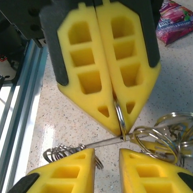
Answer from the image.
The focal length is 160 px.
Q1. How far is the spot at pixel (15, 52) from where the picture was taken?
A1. The camera is 363 mm from the spot at pixel (15, 52).

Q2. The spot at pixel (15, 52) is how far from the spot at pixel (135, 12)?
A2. Roughly 356 mm.

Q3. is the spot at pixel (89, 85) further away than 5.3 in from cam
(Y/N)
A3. N

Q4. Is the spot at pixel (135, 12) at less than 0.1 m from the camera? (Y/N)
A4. Y

